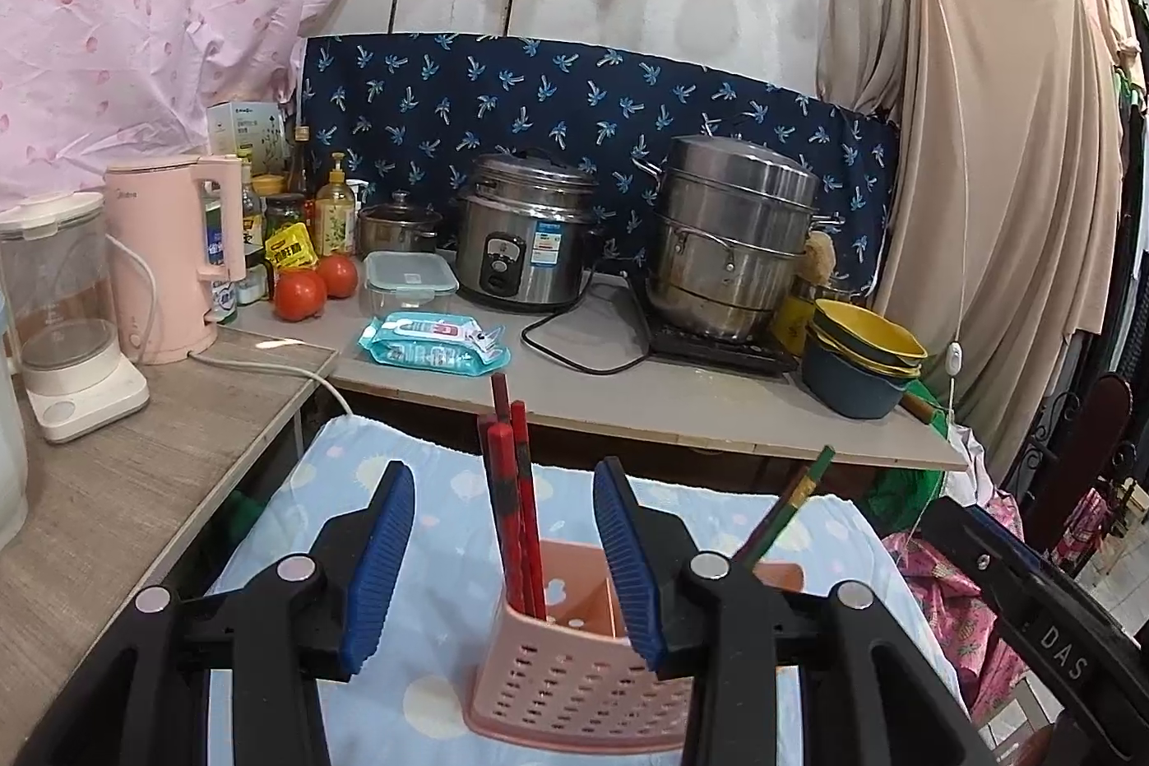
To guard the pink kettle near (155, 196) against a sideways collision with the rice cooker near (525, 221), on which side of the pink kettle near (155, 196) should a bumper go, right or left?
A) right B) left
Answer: A
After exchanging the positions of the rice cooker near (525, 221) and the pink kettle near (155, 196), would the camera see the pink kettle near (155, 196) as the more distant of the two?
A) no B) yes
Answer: B
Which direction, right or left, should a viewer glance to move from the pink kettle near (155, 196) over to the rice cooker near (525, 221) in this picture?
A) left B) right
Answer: B
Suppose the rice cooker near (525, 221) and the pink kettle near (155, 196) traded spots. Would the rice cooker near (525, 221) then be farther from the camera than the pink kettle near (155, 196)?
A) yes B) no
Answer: B
